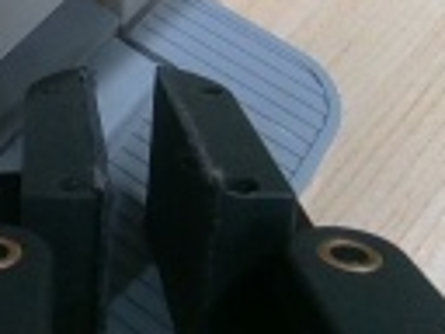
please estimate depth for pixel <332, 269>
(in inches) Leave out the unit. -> 2.7
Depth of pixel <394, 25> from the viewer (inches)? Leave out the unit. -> 6.1
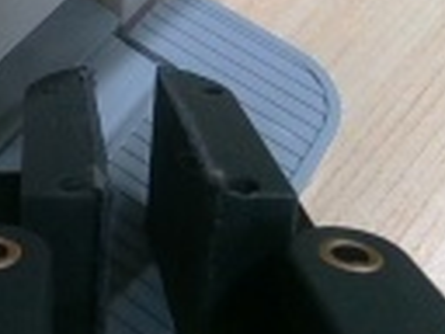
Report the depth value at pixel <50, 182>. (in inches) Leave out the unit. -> 2.8
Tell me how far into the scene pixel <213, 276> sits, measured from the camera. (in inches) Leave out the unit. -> 2.9
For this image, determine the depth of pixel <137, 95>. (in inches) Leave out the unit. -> 4.4
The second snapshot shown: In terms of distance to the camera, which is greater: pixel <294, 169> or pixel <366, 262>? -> pixel <294, 169>
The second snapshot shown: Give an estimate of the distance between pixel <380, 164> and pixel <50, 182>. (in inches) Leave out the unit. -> 3.1
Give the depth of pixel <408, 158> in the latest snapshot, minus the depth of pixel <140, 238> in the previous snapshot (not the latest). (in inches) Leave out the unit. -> 1.6
